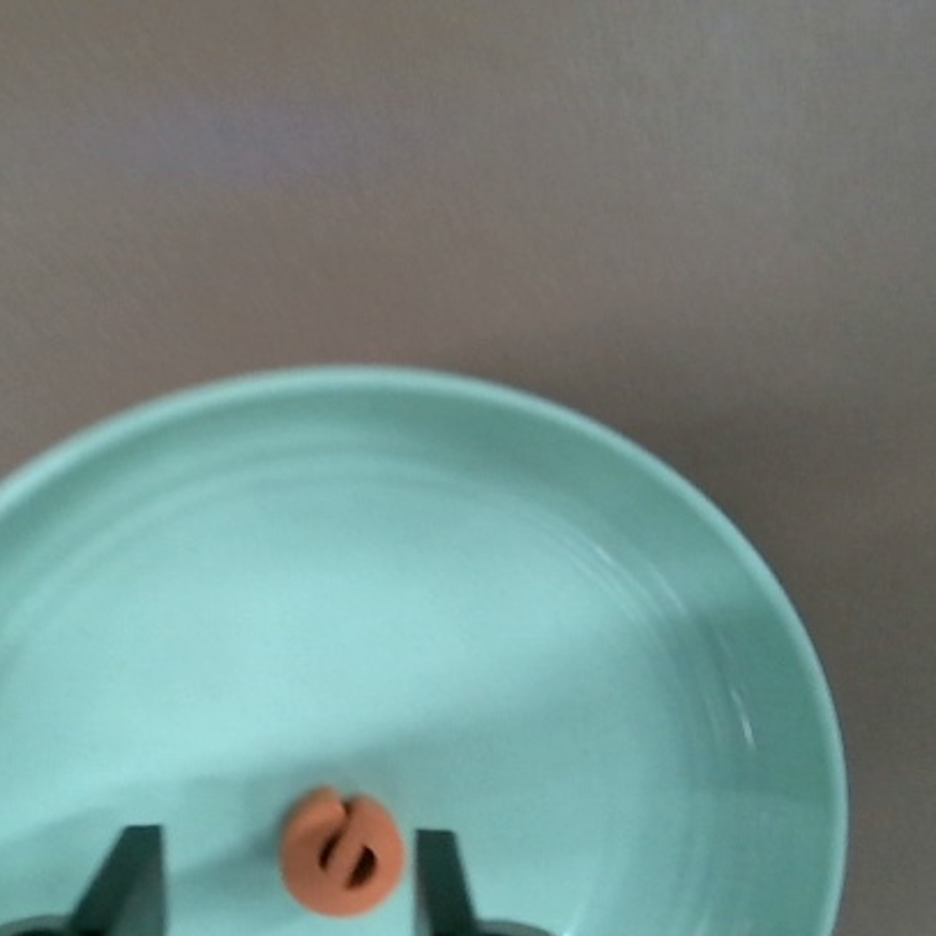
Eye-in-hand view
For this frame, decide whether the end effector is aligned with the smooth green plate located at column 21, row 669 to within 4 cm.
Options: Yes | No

No

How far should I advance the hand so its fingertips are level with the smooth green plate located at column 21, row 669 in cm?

0.8 cm

